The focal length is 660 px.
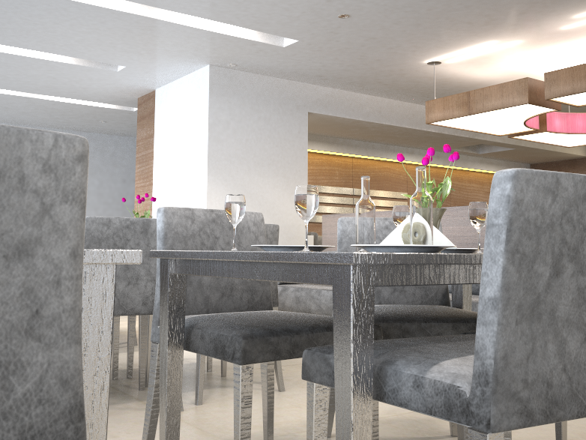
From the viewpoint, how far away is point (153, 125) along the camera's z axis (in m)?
7.63

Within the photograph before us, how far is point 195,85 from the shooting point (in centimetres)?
678

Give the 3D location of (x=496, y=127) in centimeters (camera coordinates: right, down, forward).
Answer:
(204, -94, 670)

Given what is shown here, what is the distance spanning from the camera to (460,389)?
1.02 m

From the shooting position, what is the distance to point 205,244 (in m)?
1.94

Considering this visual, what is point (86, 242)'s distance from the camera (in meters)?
2.48

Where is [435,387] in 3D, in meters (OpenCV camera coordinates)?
(0.22, 0.26, 1.05)

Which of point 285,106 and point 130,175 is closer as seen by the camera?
point 285,106

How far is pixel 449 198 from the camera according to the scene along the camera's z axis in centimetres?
1055

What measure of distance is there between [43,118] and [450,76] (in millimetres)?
5750

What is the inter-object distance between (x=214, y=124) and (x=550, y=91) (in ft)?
10.2

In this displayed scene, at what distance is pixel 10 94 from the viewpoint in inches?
310

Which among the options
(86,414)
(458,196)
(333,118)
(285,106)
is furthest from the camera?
(458,196)

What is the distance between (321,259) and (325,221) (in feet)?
18.1

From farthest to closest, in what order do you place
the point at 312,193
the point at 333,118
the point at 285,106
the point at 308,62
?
the point at 333,118 > the point at 285,106 > the point at 308,62 > the point at 312,193

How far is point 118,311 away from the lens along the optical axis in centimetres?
255

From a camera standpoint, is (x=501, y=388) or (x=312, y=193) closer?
(x=501, y=388)

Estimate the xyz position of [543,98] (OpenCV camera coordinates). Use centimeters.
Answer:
(215, -104, 572)

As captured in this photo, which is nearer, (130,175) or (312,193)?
(312,193)

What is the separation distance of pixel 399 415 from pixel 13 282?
7.26 ft

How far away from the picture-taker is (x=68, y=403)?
73 cm

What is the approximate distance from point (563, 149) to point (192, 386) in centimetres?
861

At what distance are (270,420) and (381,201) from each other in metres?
7.73
